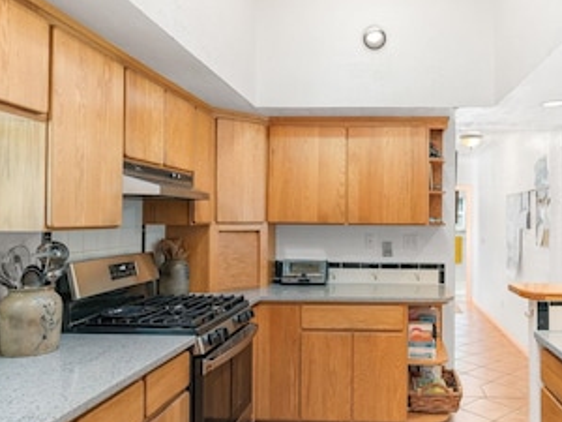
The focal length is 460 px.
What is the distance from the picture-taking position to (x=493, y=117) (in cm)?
325

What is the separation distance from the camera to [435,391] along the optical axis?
9.74 feet

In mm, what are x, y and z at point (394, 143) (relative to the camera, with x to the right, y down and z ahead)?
(860, -497, 3309)

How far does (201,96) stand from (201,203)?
686mm

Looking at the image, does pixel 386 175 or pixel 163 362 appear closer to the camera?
pixel 163 362

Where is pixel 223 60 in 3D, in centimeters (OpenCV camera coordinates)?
(-28, -84, 270)

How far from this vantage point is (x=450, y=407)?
115 inches

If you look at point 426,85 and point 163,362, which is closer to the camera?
point 163,362

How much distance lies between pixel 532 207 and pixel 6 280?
4239 millimetres

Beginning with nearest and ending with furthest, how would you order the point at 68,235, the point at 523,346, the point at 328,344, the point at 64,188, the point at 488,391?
the point at 64,188 → the point at 68,235 → the point at 328,344 → the point at 488,391 → the point at 523,346

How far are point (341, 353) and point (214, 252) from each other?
111 cm

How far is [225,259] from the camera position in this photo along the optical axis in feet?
11.2

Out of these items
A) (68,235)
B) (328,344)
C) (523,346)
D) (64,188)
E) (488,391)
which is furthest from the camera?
(523,346)

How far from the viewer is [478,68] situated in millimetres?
2957

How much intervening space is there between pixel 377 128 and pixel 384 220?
682mm

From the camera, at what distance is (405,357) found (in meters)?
2.92

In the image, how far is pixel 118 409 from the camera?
1629 millimetres

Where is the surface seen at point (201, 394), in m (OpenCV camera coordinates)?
(-0.32, 0.81, 2.14)

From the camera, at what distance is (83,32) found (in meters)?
2.02

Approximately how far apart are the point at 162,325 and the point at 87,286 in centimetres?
44

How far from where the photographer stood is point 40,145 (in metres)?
1.83

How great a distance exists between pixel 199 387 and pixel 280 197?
1.67 m
